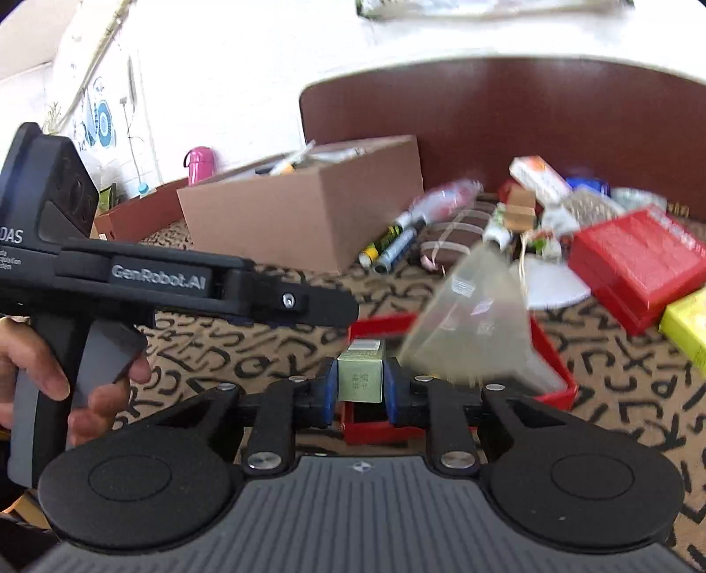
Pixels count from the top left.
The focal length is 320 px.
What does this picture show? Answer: A hand-held gripper grasps a small box above a patterned cloth scattered with boxes, pens and other small items.
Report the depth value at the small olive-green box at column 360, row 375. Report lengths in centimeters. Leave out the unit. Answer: 12.4
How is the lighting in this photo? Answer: Bright, with a washed-out white wall
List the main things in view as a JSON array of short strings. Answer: ["black gripper", "hand", "small pale green box", "red tray", "translucent cone-shaped item", "large cardboard box", "pens", "red box", "yellow box", "pink container", "patterned cloth", "dark red headboard"]
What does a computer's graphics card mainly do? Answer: Renders images for the display
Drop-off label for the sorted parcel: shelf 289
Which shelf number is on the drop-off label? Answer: The label says shelf 289.
